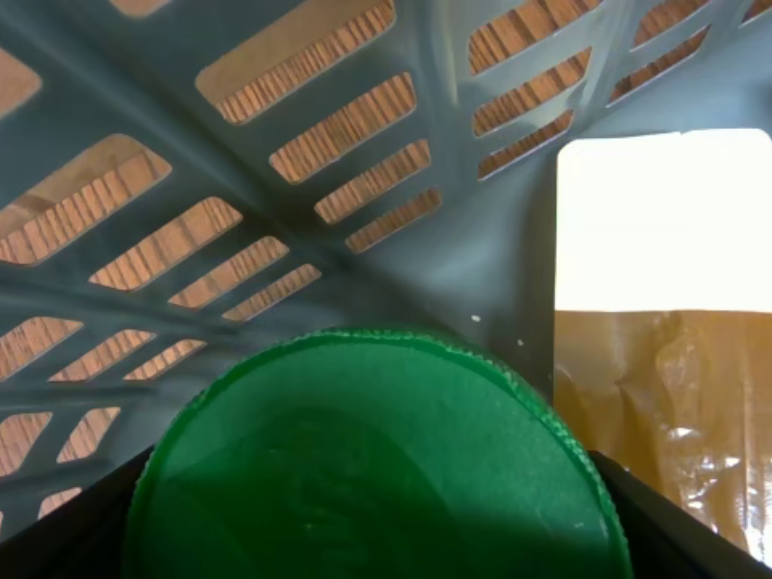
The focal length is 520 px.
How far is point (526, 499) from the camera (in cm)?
6.7
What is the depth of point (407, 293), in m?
0.152
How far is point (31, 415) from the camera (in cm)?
11.7
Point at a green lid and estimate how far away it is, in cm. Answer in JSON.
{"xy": [372, 459], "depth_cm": 6.9}
